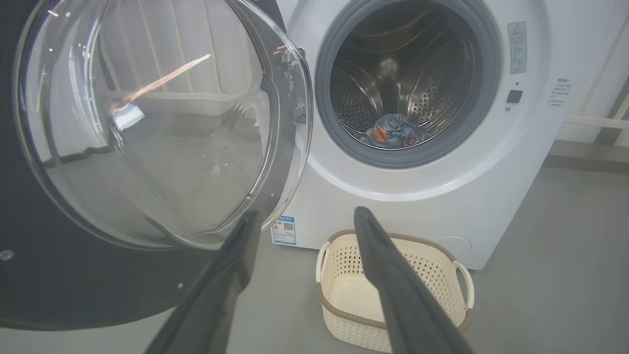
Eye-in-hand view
Looking at this photo, what's the depth of pixel [488, 309]?
[A] 57.6cm
[B] 29.5cm
[A] 57.6cm
Looking at this photo, what's the depth of pixel [292, 261]?
[A] 35.2cm
[B] 69.8cm
[C] 273.9cm
[D] 138.3cm
[B] 69.8cm
Looking at this photo, what's the depth of pixel [342, 225]?
[A] 63.7cm
[B] 259.9cm
[C] 128.7cm
[D] 31.5cm
[A] 63.7cm
Looking at this photo, what's the depth of pixel [64, 190]?
[A] 33.2cm
[B] 60.7cm
[C] 18.2cm
[C] 18.2cm
Looking at this photo, what's the depth of pixel [305, 113]?
[A] 35.4cm
[B] 23.9cm
[A] 35.4cm
